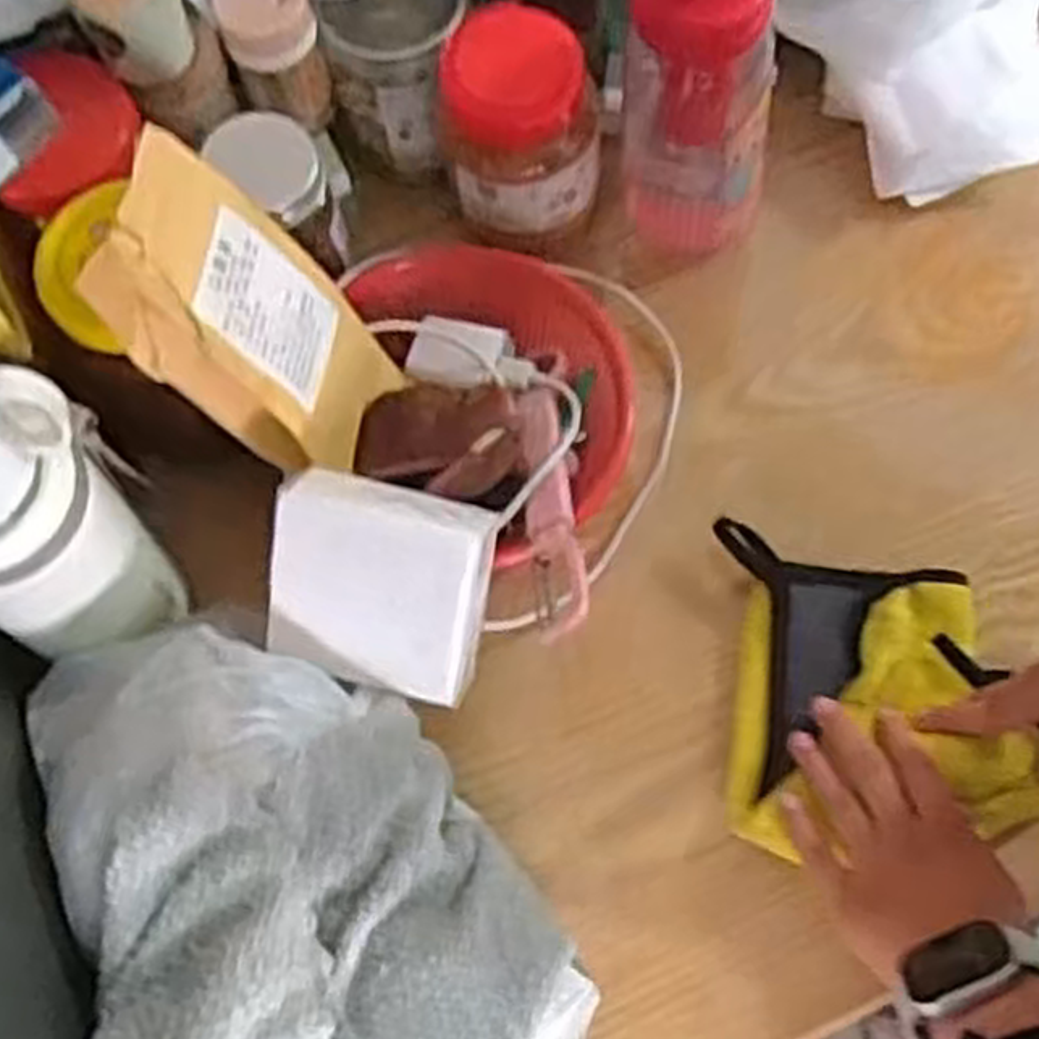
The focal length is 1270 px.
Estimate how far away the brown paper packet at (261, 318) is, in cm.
58.8
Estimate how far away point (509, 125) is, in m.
0.63
